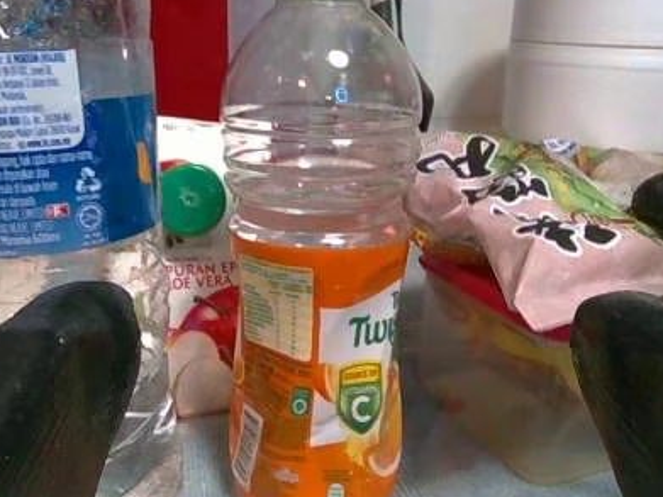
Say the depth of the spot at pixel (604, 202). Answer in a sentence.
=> Measured from the camera, the spot at pixel (604, 202) is 8.8 in away.
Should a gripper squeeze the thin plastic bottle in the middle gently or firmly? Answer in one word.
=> Gently
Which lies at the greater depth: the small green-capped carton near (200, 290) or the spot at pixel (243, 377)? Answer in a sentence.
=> Looking at the small green-capped carton near (200, 290) and the spot at pixel (243, 377), the one further back is the small green-capped carton near (200, 290).
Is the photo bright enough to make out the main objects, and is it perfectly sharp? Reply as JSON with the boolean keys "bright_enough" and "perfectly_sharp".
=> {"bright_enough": true, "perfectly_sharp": false}
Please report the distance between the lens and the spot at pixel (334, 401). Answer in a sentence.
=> The spot at pixel (334, 401) lies at roughly 7.9 in from the camera.
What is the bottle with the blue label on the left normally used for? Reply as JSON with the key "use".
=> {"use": "holding drinking water"}
